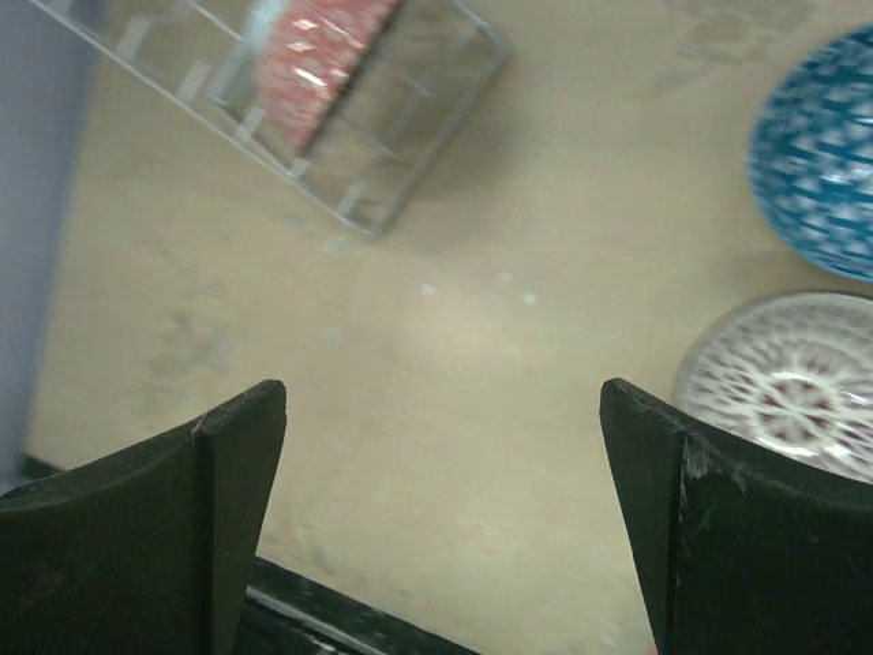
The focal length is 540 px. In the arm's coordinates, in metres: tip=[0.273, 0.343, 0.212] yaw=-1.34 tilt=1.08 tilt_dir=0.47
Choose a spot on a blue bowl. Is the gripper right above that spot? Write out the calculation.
Blue bowl: pixel (810, 150)
Where the gripper would land: (577, 398)
Gap right in the picture: about 0.126 m
Gap up in the picture: about 0.119 m
Picture right, in the arm's axes = (cos(yaw), sin(yaw)) = (cos(-1.34), sin(-1.34)) = (0.229, -0.973)
Picture up, in the arm's axes = (-sin(yaw), cos(yaw)) = (0.973, 0.229)
Move = gap right * picture right + gap up * picture up = 0.126 * (0.229, -0.973) + 0.119 * (0.973, 0.229) = (0.145, -0.095) m
Goal = tip + move = (0.273, 0.343) + (0.145, -0.095) = (0.418, 0.248) m
Length of the move = sqrt(0.145^2 + (-0.095)^2) = 0.173 m
Lined up (within 0.02 m)? 0.173 >= 0.02, so no
